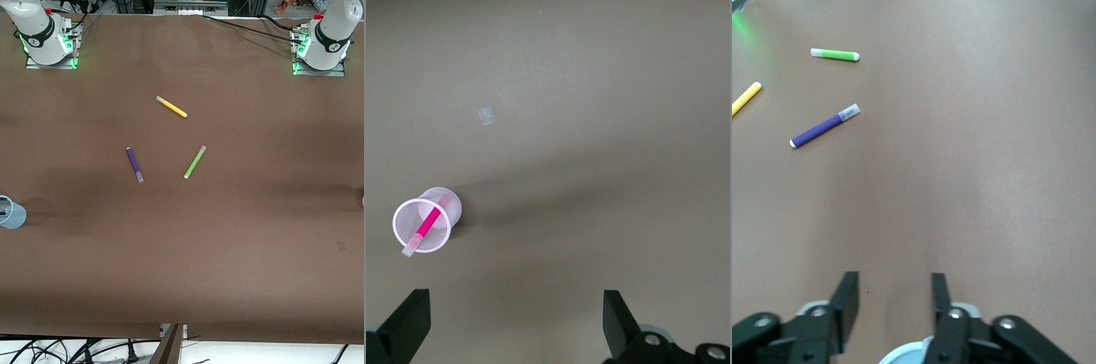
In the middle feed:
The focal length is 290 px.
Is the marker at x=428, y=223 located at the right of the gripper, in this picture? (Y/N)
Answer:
N
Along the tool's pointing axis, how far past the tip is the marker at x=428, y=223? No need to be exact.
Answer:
About 13 inches, forward only.
